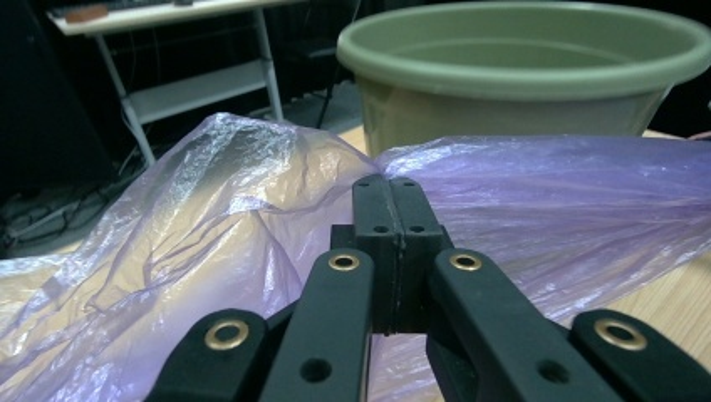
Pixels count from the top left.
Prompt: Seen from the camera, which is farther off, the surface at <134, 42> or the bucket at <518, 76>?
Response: surface at <134, 42>

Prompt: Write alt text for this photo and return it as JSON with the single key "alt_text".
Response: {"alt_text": "A black robotic gripper pinches a sheet of thin, see-through purple plastic in front of a green tub on a wooden surface."}

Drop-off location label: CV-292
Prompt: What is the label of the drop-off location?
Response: The drop-off location is labelled CV-292.

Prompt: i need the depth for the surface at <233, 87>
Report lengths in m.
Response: 2.0

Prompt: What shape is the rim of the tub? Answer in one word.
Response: Round

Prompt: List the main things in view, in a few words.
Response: Gripper, purple plastic, green tub, white table

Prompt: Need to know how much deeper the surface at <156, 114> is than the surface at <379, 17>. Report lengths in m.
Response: 1.4

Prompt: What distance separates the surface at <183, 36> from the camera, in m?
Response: 1.9

